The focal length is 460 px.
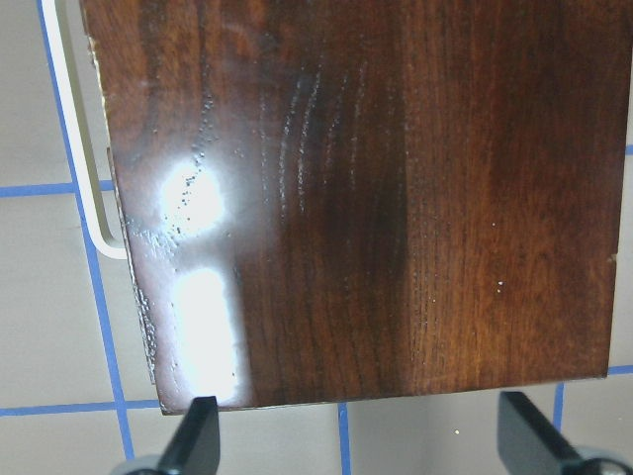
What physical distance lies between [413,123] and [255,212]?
91 millimetres

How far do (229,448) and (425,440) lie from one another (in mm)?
220

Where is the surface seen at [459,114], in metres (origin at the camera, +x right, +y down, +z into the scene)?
(0.069, -0.062, 0.227)

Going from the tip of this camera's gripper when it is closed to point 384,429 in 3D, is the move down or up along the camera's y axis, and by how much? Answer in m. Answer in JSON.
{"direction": "down", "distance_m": 0.155}

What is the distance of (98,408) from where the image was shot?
49.9 cm

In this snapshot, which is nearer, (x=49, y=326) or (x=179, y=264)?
(x=179, y=264)

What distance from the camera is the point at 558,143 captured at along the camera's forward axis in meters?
0.232

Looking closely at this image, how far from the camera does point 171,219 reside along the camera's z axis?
0.236 metres

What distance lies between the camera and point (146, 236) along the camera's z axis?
23.8 cm

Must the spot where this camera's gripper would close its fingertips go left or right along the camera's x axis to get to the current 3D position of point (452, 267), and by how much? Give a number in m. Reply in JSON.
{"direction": "right", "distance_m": 0.059}

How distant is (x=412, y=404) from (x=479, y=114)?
1.215 ft

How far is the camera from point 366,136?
22.8 cm

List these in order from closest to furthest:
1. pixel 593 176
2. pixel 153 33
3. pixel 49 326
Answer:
pixel 153 33 → pixel 593 176 → pixel 49 326

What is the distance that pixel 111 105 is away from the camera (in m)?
0.221

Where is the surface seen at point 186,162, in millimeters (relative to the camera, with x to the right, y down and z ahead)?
(-66, -38, 229)

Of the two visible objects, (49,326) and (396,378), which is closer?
(396,378)

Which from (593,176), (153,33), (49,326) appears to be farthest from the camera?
(49,326)

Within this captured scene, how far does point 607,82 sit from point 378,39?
11.6 centimetres

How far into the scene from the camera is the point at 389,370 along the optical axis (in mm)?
261

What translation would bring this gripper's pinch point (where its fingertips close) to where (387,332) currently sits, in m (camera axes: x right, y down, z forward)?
(0.025, -0.005, 0.095)

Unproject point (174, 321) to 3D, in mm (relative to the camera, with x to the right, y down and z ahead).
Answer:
(-79, 45, 251)

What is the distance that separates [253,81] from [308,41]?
0.032 metres

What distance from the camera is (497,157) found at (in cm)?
23.3

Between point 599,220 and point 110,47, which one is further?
point 599,220

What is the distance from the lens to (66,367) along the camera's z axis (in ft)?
1.595

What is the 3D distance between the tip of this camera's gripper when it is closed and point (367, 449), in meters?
0.402

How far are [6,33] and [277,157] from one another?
344mm
